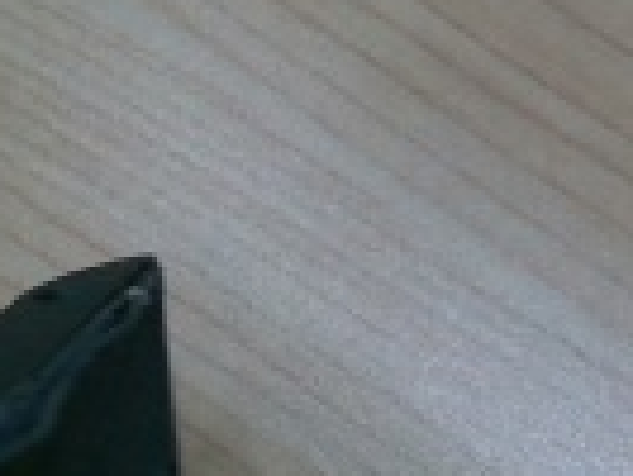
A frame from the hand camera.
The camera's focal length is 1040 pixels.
The spot at pixel column 430, row 364 lies at roughly 0.107 m from the camera.
The spot at pixel column 492, row 473 lies at roughly 0.100 m from the camera.
The spot at pixel column 178, row 368 lies at roughly 0.112 m from the camera.
